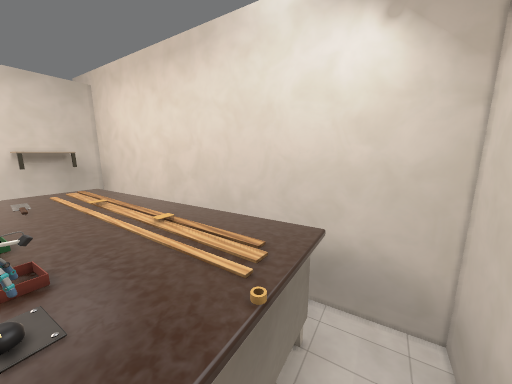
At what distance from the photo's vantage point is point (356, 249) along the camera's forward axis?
170.7 cm

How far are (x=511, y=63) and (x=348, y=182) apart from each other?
980 mm

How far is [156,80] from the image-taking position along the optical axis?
2.615 meters

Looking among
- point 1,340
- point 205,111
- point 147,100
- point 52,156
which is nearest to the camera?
point 1,340

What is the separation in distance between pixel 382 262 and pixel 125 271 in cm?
168.1

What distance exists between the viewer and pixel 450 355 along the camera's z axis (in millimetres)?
1400

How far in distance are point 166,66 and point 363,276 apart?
2.955 meters

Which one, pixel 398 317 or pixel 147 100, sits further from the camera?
pixel 147 100

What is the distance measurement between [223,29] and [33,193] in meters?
3.335

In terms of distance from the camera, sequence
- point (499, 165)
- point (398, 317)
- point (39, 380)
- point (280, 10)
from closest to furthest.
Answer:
point (39, 380) < point (499, 165) < point (398, 317) < point (280, 10)

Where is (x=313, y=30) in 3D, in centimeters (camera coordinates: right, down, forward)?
(43.5, -122.3, 162.6)

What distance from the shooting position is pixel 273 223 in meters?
1.505

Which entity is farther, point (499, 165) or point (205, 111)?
point (205, 111)

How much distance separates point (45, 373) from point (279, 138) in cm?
180.4

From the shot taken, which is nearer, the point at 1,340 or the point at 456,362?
the point at 1,340

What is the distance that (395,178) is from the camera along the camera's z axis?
1.499 meters

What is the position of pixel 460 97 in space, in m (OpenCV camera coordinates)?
(1.209, -0.559, 1.270)

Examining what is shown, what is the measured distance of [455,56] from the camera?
1254 mm

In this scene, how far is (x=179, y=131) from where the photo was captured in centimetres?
254.4

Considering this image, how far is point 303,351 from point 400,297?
2.691 feet

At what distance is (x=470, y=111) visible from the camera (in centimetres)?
125.7

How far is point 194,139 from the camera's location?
2.438 metres

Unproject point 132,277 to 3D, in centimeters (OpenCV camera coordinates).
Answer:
(-49.0, 33.9, 85.2)
